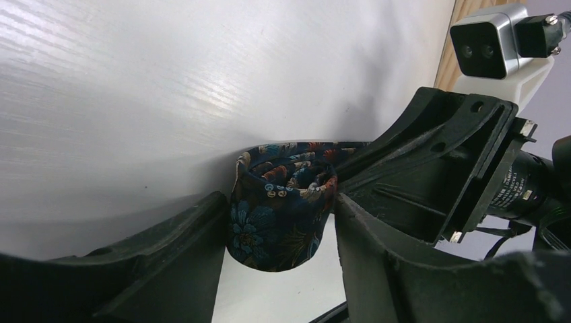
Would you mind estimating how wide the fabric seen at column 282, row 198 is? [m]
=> Probably around 0.049 m.
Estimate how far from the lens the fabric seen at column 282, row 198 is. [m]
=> 0.122 m, roughly.
